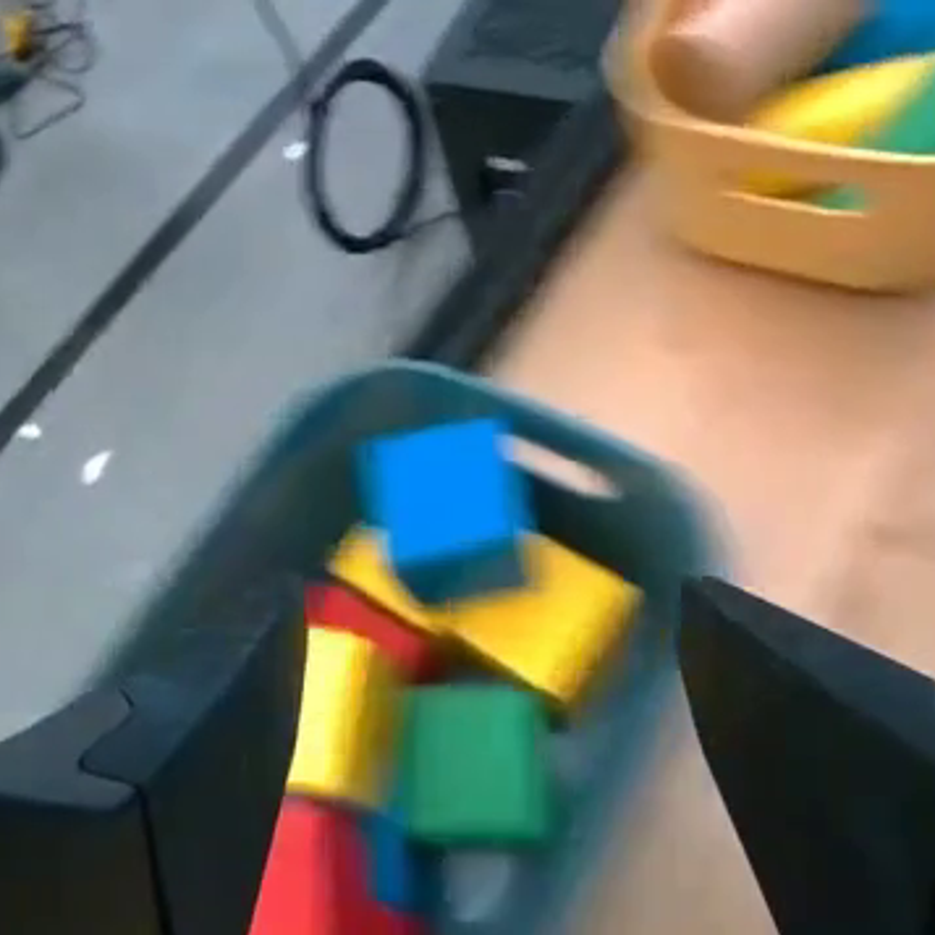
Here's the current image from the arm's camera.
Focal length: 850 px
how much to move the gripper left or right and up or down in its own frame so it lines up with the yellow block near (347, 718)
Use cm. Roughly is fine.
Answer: 2 cm left; 4 cm down
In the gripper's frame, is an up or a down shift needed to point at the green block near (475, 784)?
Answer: down
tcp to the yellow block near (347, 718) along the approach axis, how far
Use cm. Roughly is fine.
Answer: 3 cm
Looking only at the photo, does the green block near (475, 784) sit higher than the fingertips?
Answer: no
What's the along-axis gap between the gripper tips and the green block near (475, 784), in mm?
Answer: 41 mm
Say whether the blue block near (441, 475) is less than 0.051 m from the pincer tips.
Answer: no
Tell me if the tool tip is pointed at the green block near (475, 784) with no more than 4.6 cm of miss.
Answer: no
